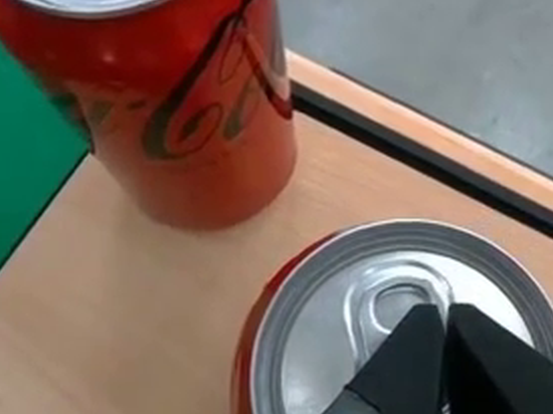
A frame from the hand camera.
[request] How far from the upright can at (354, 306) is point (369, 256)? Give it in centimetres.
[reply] 0.9 centimetres
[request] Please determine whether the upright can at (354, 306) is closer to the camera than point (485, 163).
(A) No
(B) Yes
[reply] (B) Yes
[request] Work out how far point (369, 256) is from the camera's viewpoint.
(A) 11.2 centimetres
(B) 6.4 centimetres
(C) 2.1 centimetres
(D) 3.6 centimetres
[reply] (A) 11.2 centimetres
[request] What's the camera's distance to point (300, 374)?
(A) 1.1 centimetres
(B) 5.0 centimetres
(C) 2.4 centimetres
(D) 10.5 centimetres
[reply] (D) 10.5 centimetres
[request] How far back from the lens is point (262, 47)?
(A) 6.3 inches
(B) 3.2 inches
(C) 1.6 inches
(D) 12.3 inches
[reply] (A) 6.3 inches
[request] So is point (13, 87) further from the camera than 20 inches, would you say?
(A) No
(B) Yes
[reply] (A) No
